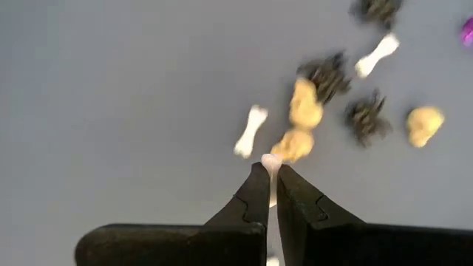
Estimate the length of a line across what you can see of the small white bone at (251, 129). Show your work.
True span ≈ 2.7 cm
Opposite edges: (240, 154), (261, 108)
Span in pixels = √((261 − 240)² + (154 − 108)²) = 51 px
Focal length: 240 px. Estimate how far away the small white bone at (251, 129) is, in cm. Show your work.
Distance from the camera = focal length × true span / span in pixels = 240 × 2.7 / 51 = 12.7 cm
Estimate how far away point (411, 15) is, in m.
0.137
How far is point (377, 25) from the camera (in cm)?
13.3
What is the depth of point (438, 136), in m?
0.158
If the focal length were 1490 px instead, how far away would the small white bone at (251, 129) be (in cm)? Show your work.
Distance from the camera = focal length × true span / span in pixels = 1490 × 2.7 / 51 = 78.9 cm
